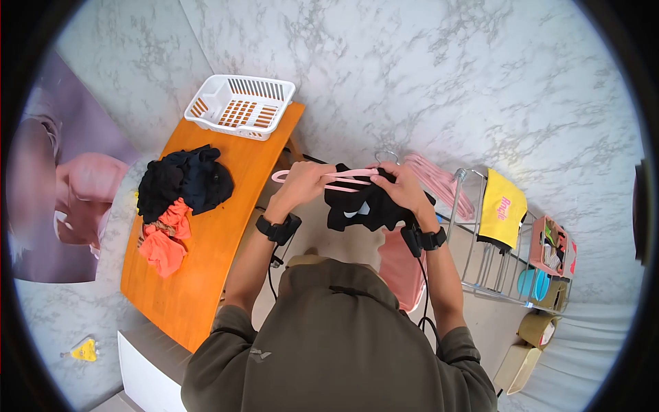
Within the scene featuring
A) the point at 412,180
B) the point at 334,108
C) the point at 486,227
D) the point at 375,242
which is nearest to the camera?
the point at 412,180

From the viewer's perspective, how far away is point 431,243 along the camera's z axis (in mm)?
371

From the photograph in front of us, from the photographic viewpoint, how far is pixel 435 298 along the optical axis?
0.370m

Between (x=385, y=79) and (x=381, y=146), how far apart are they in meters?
0.424

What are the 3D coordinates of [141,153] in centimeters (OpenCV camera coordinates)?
(-79.0, -24.8, 59.8)

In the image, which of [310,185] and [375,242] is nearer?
[310,185]

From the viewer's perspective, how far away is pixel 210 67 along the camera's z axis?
2.441ft

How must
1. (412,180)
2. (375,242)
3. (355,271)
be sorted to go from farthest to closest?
(375,242) → (355,271) → (412,180)

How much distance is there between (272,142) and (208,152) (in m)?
0.257

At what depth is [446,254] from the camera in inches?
14.09

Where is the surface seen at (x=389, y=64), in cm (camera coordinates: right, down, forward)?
(19.4, -47.5, 53.2)

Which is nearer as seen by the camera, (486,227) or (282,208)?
(282,208)

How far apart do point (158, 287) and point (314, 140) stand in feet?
3.740

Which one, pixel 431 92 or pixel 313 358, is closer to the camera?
pixel 313 358

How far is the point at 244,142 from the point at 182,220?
398 millimetres

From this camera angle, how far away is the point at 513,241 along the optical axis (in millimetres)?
648

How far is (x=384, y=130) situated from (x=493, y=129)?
490 millimetres

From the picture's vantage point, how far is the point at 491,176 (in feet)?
2.188

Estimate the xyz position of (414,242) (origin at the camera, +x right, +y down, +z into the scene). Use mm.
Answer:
(177, 61, 408)

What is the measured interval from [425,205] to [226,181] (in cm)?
64.1

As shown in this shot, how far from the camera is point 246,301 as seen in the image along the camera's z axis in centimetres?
36.8

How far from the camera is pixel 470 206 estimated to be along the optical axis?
31.35 inches

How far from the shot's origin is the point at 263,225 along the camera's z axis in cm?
37.9
